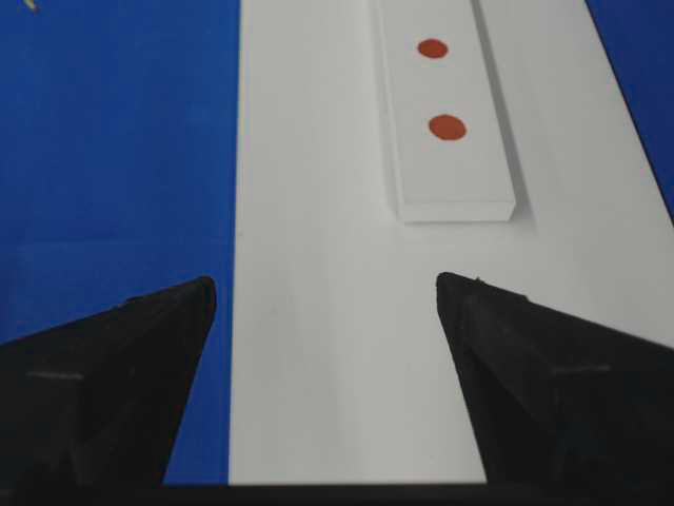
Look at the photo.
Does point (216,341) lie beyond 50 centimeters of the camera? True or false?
false
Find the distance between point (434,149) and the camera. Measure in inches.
13.5 inches
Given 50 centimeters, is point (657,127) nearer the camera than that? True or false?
true
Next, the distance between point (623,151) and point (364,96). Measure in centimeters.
14.2 centimeters
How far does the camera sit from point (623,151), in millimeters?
359 millimeters
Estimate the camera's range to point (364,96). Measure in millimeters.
386 millimeters
